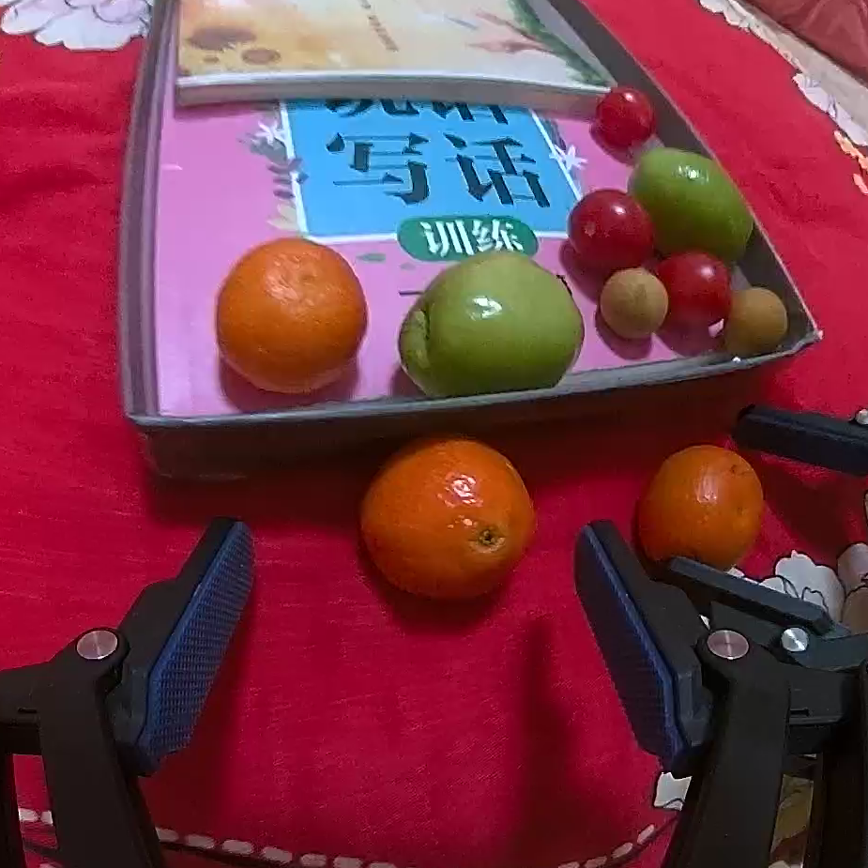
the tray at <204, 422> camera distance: 11 cm
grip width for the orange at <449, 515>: 4 cm
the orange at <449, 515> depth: 12 cm
